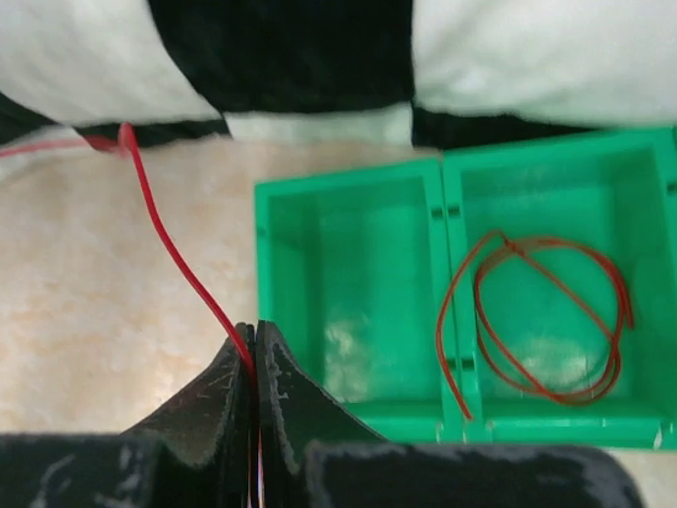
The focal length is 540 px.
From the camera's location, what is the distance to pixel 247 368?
10.6cm

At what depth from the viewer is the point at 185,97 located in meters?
0.374

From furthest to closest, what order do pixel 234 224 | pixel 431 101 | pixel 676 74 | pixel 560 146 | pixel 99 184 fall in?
pixel 99 184 → pixel 234 224 → pixel 431 101 → pixel 560 146 → pixel 676 74

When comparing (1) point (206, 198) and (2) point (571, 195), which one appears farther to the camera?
(1) point (206, 198)

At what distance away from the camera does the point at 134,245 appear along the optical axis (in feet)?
1.506

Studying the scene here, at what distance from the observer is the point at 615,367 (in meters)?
0.365

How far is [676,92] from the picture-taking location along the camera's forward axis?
11.34 inches

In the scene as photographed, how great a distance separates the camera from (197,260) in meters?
0.444

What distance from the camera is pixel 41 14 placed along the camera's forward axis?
1.026ft

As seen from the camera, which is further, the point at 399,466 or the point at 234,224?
the point at 234,224

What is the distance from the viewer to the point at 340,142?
1.416 ft

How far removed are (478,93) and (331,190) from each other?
106 millimetres

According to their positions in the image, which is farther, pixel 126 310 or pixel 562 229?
pixel 126 310

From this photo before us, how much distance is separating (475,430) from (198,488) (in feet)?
1.026

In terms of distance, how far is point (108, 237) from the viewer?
0.466 meters

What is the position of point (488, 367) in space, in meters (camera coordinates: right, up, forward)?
(0.101, -0.078, 0.382)

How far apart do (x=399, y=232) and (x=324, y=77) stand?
0.438ft

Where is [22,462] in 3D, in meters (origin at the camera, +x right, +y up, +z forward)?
(-0.019, -0.013, 0.030)

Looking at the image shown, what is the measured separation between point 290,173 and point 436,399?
0.206 m

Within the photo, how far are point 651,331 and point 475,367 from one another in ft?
0.370

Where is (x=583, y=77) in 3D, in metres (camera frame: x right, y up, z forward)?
(0.126, 0.092, 0.294)

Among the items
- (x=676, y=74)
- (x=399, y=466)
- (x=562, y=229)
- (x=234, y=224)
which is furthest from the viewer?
(x=234, y=224)

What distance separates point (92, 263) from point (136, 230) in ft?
0.178
